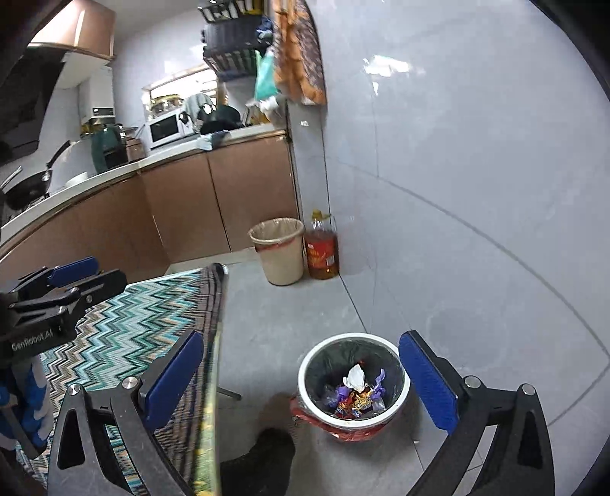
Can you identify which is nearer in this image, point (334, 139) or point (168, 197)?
point (334, 139)

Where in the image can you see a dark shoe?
(262, 462)

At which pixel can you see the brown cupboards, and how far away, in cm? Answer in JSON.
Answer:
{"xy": [213, 194], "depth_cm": 123.4}

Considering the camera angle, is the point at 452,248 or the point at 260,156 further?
the point at 260,156

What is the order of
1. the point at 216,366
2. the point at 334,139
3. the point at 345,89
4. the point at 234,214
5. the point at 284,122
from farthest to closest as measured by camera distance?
the point at 234,214 > the point at 284,122 > the point at 334,139 > the point at 345,89 > the point at 216,366

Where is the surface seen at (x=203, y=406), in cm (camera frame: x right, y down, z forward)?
(-12.5, 17.8, 24.0)

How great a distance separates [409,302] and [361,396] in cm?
26.6

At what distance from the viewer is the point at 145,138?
138.4 cm

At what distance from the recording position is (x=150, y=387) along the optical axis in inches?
2.42

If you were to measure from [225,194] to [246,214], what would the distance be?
174mm

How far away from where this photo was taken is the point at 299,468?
470mm

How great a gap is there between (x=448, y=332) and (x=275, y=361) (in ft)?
2.13

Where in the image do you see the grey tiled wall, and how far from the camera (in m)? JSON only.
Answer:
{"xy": [476, 171], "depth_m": 0.221}

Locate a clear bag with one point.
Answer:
(278, 229)

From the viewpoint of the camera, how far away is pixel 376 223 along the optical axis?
61.8 cm

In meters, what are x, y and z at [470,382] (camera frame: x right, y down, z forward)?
(0.063, 0.043, 0.063)

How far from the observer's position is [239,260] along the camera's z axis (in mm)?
1465

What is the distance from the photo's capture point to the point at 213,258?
1.44 metres

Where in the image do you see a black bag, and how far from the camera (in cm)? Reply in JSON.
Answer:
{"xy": [321, 371], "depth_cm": 55.7}

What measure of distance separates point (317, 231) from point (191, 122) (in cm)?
117.8

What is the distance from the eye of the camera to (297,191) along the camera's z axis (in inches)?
49.89

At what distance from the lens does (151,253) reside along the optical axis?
3.885 feet

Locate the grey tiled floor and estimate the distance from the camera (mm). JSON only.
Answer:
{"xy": [274, 324], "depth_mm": 1004}
